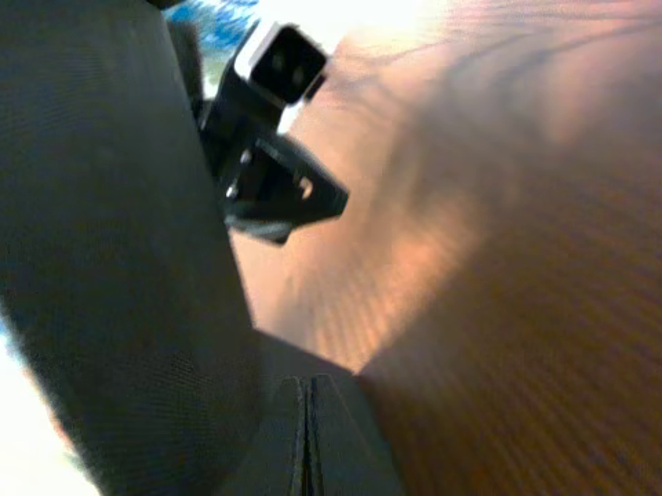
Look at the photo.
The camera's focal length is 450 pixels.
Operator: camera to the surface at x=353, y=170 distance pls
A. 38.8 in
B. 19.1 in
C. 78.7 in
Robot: B
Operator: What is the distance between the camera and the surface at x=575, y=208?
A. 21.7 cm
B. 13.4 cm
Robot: A
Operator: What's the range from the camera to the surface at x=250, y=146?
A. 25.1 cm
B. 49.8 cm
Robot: A
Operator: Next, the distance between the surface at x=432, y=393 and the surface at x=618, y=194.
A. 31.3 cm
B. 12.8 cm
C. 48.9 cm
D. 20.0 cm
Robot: B
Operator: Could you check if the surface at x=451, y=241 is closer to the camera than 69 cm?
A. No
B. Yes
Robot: B
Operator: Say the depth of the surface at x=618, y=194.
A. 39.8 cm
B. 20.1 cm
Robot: B
